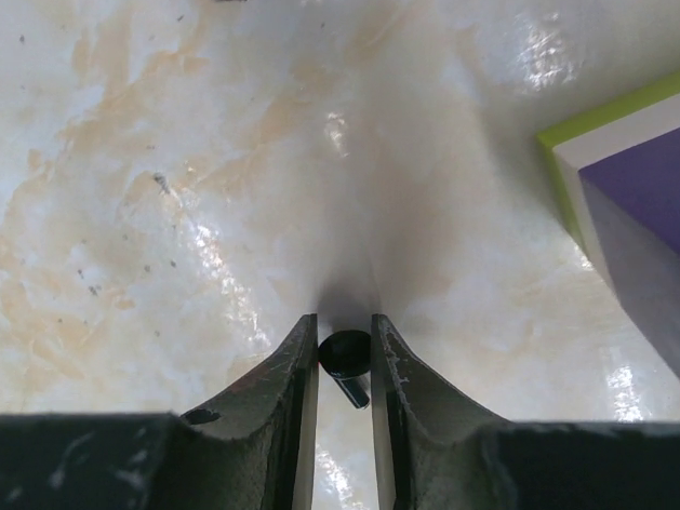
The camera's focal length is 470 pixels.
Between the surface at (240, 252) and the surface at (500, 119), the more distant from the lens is the surface at (240, 252).
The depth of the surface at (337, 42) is twelve centimetres.
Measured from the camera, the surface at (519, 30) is eleven centimetres away.
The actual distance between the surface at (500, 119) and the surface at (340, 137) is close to four centimetres.
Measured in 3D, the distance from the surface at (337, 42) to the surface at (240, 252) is seven centimetres.
